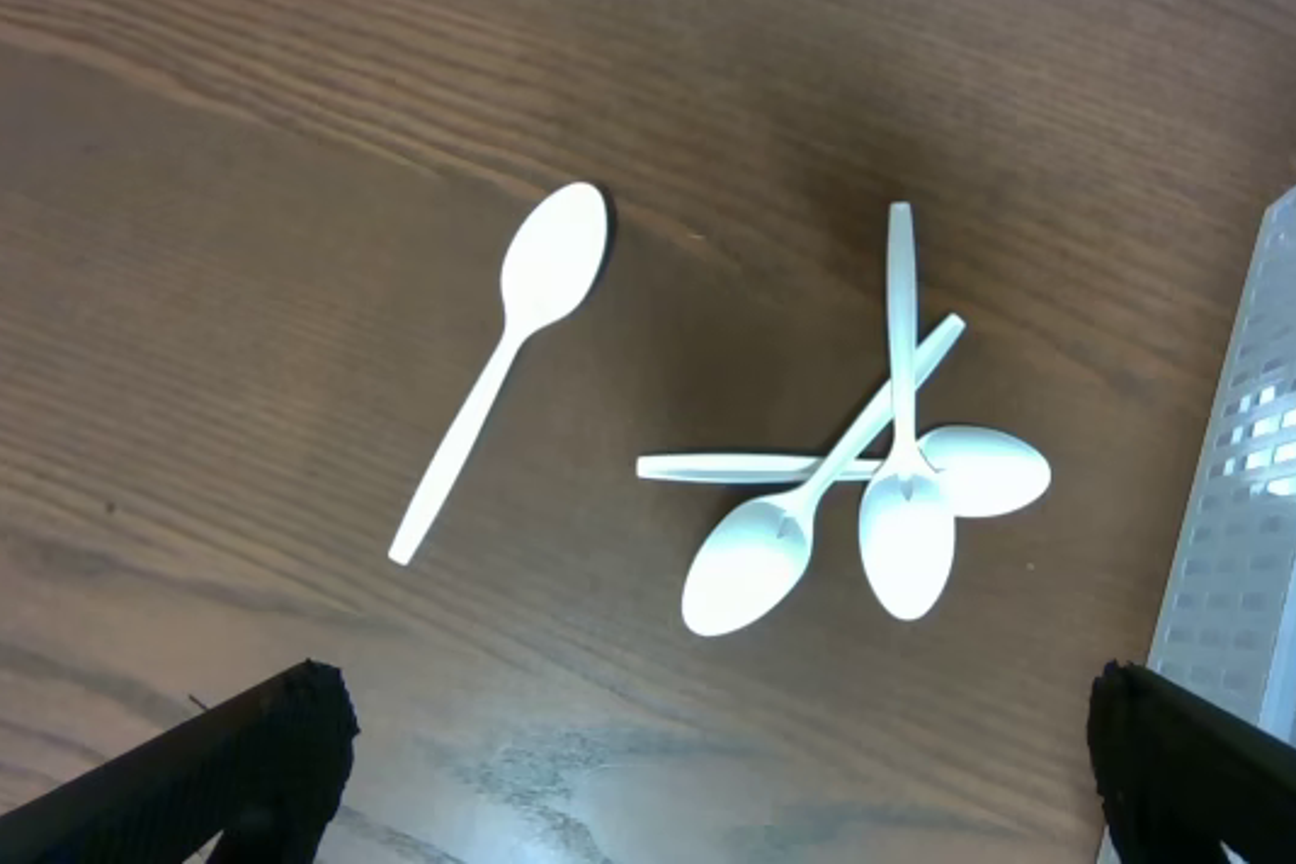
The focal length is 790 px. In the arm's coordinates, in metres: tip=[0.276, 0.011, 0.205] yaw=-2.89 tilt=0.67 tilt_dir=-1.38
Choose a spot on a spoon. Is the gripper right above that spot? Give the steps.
Spoon: pixel (552, 260)
Spot straight below the gripper: (678, 632)
Error right in the picture ≈ -0.055 m
Error up in the picture ≈ 0.147 m
Picture right, in the arm's axes = (cos(yaw), sin(yaw)) = (cos(-2.89), sin(-2.89)) = (-0.969, -0.249)
Picture up, in the arm's axes = (-sin(yaw), cos(yaw)) = (0.249, -0.969)
Move = error right × picture right + error up × picture up = -0.055 × (-0.969, -0.249) + 0.147 × (0.249, -0.969) = (0.090, -0.129) m
New position = tip + move = (0.276, 0.011) + (0.090, -0.129) = (0.366, -0.118) m
Length of the move = √(0.090² + (-0.129)²) = 0.157 m
Lined up (within 0.02 m)? 0.157 ≥ 0.02, so no
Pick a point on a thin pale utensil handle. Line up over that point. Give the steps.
Thin pale utensil handle: pixel (940, 340)
Spot straight below the gripper: (678, 632)
Error right in the picture ≈ 0.107 m
Error up in the picture ≈ 0.120 m
Picture right, in the arm's axes = (cos(yaw), sin(yaw)) = (cos(-2.89), sin(-2.89)) = (-0.969, -0.249)
Picture up, in the arm's axes = (-sin(yaw), cos(yaw)) = (0.249, -0.969)
Move = error right × picture right + error up × picture up = 0.107 × (-0.969, -0.249) + 0.120 × (0.249, -0.969) = (-0.074, -0.143) m
New position = tip + move = (0.276, 0.011) + (-0.074, -0.143) = (0.202, -0.132) m
Length of the move = √((-0.074)² + (-0.143)²) = 0.161 m
Already lined up (within 0.02 m)? 0.161 ≥ 0.02, so no
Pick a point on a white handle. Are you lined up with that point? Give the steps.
White handle: pixel (459, 438)
Spot straight below the gripper: (678, 632)
Error right in the picture ≈ -0.090 m
Error up in the picture ≈ 0.075 m
Picture right, in the arm's axes = (cos(yaw), sin(yaw)) = (cos(-2.89), sin(-2.89)) = (-0.969, -0.249)
Picture up, in the arm's axes = (-sin(yaw), cos(yaw)) = (0.249, -0.969)
Move = error right × picture right + error up × picture up = -0.090 × (-0.969, -0.249) + 0.075 × (0.249, -0.969) = (0.106, -0.050) m
New position = tip + move = (0.276, 0.011) + (0.106, -0.050) = (0.382, -0.039) m
Length of the move = √(0.106² + (-0.050)²) = 0.117 m
Lined up (within 0.02 m)? 0.117 ≥ 0.02, so no
